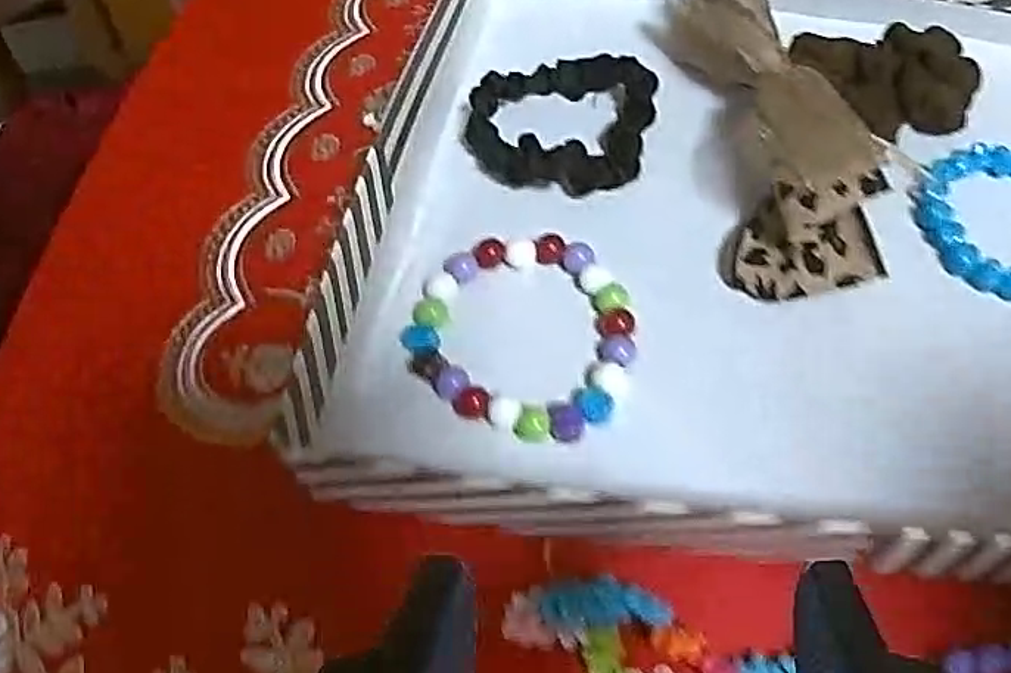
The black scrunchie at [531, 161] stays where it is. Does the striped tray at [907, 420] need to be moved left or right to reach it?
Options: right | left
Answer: left
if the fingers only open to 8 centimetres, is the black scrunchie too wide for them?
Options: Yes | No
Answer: No
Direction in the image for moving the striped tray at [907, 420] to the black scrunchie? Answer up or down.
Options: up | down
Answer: up
